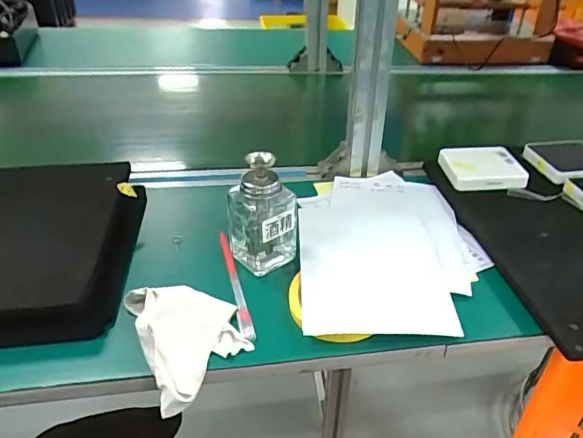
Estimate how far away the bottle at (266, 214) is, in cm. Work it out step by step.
Edges: (262, 151), (261, 276)
True span ≈ 12.4 cm
Span in pixels = sqrt((262 - 261)^2 + (276 - 151)^2) = 125 px
Focal length ≈ 480 px
Distance from the camera = focal length * true span / span in pixels = 480 * 12.4 / 125 = 47.6 cm
